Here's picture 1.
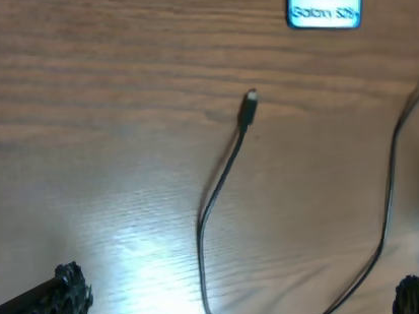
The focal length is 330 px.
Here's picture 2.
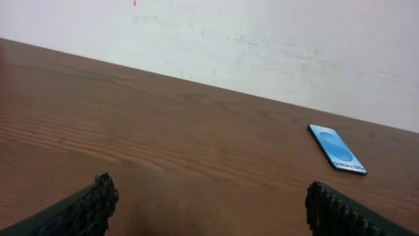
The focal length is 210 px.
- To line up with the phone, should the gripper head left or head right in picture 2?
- right
